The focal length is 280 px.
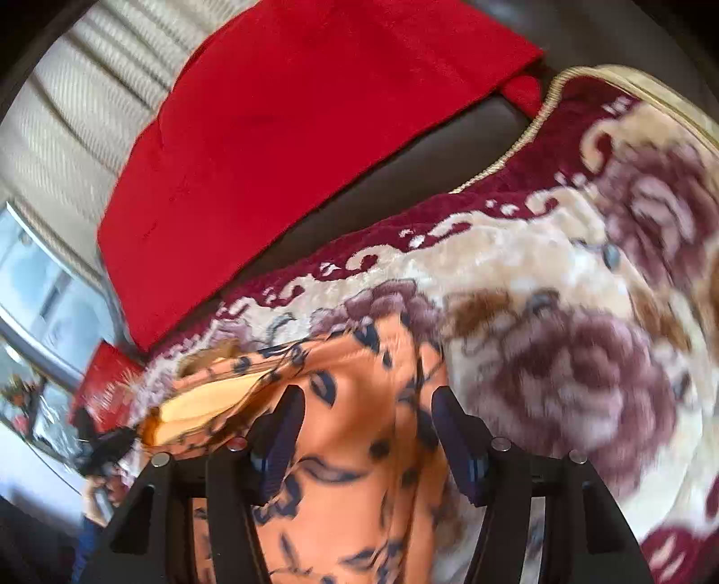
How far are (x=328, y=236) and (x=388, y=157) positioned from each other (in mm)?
155

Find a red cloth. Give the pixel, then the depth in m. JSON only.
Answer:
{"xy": [292, 134], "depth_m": 0.365}

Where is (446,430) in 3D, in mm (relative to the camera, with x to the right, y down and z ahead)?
(30, 41, 89)

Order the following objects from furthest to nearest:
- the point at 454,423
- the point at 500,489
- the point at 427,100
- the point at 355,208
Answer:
the point at 355,208 → the point at 427,100 → the point at 454,423 → the point at 500,489

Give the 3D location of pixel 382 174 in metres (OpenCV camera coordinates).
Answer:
(0.029, -0.200, 0.356)

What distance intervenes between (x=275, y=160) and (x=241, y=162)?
0.248 feet

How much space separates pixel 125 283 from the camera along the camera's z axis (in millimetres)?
630

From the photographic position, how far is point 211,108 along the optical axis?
371 millimetres

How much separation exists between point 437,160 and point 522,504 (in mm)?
383

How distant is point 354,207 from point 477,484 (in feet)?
1.278

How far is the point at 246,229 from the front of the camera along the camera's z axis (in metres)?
0.460

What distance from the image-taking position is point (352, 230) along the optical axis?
1.327 feet

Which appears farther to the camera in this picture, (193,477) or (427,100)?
(427,100)

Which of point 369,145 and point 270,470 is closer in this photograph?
point 270,470

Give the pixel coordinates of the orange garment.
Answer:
(351, 404)

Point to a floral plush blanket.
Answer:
(561, 323)

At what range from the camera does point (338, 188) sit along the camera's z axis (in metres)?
0.384

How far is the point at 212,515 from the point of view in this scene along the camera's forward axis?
4.4cm

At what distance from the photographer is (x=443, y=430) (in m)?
0.091

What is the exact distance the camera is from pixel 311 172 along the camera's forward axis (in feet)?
1.265
